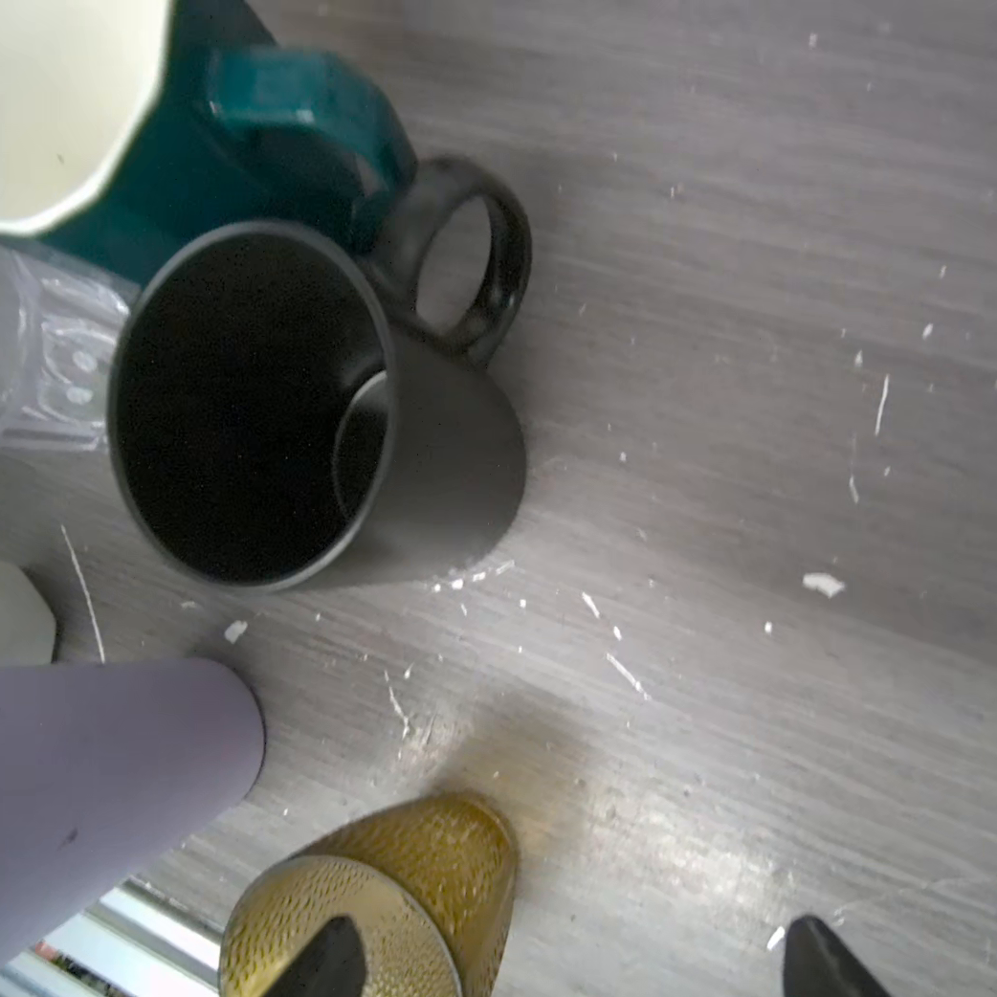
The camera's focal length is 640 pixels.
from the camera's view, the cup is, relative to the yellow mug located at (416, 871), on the left.
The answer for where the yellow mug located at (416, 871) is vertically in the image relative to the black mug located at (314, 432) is down.
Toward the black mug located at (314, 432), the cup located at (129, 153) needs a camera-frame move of 0 inches right, 2 inches down and 3 inches forward.
